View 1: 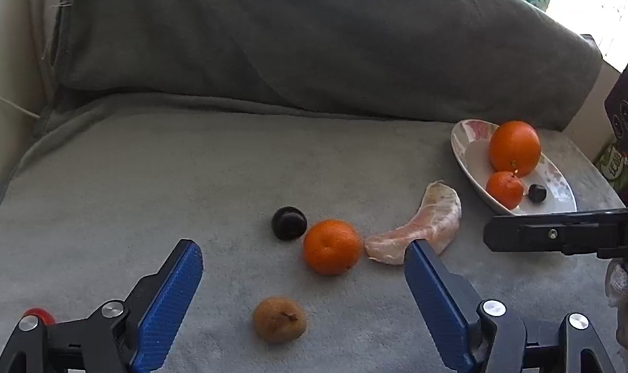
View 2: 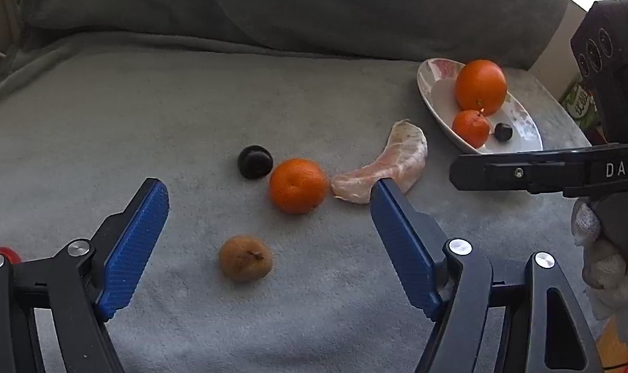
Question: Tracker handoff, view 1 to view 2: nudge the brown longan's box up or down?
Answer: up

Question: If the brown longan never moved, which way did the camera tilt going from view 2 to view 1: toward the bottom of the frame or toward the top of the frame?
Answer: toward the top of the frame

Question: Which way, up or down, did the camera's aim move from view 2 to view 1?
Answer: up

